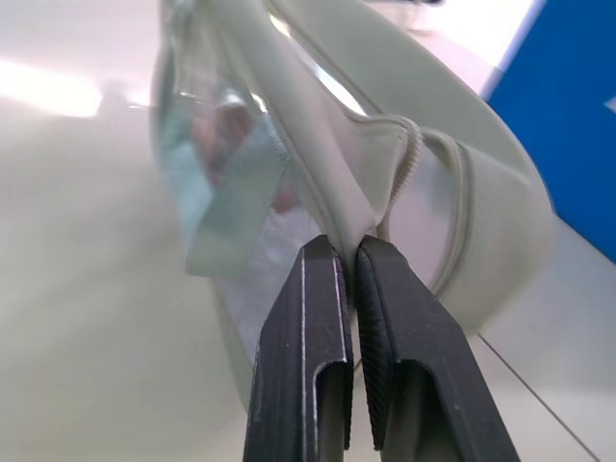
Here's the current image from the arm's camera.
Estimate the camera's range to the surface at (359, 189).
4 in from the camera.
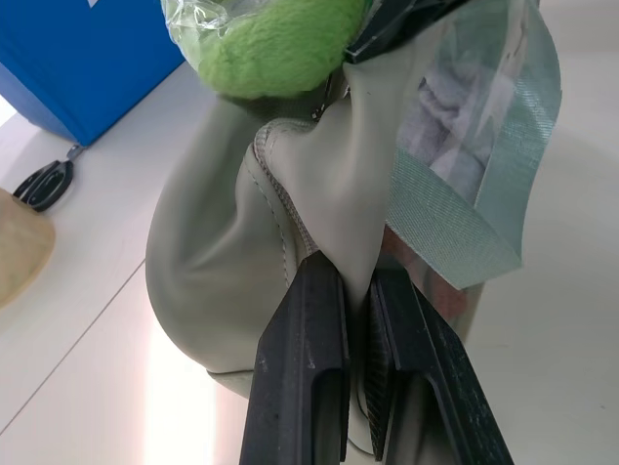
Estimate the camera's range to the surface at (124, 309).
11 in from the camera.
